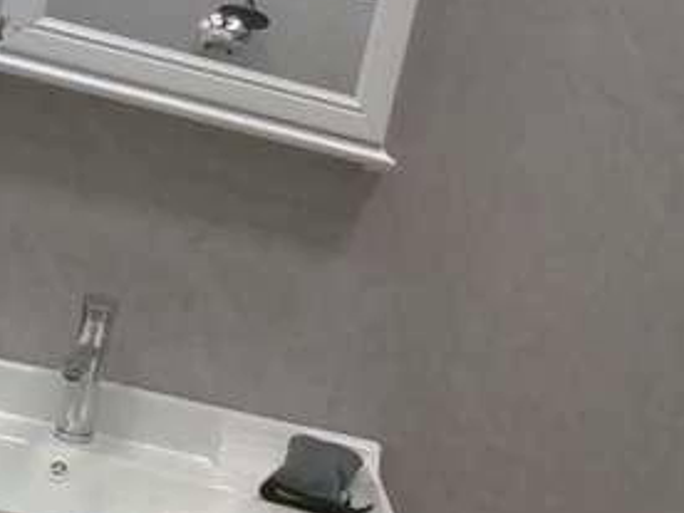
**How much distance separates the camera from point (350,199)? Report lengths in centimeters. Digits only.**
126.8

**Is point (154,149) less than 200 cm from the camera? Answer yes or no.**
yes

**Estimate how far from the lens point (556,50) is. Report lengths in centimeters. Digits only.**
126.5

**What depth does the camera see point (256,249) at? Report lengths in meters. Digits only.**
1.268

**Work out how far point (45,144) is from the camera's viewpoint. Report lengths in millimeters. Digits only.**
1251

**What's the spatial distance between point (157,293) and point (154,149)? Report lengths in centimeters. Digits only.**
18.3

